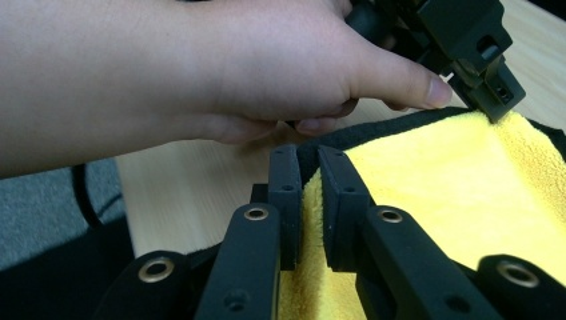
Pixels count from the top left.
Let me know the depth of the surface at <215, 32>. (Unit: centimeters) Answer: 11.8 centimeters
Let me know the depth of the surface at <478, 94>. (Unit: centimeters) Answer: 17.5 centimeters
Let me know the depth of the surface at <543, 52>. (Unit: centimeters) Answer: 35.3 centimeters
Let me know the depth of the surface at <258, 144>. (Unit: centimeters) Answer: 21.5 centimeters
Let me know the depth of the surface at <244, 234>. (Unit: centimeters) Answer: 6.3 centimeters
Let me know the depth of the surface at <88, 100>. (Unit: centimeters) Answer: 10.9 centimeters
